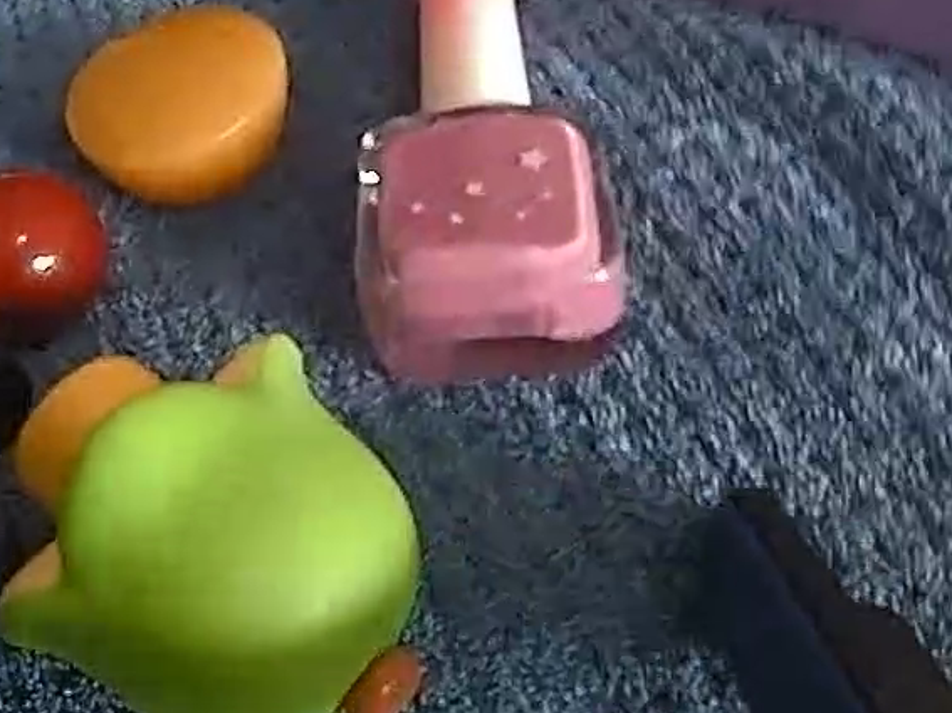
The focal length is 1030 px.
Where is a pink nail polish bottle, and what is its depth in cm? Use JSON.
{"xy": [487, 210], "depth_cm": 13.4}
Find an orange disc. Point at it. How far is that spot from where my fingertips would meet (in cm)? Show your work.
Where the fingertips would meet: at (362, 514), depth ≈ 12.9 cm
Orange disc: at (177, 104), depth ≈ 16.2 cm
Ahead = object depth − fingertip depth = 16.2 − 12.9 = 3.3 cm
Right of the fingertips ≈ -2.9 cm
Down from the fingertips ≈ -5.7 cm
Straight-line distance = √(ahead² + right² + down²) = √(3.3² + (-2.9)² + (-5.7)²) = 7.2 cm
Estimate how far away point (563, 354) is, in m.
0.14
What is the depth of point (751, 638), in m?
0.09
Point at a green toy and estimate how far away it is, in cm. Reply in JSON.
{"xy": [219, 561], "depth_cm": 9.4}
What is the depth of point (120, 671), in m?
0.10
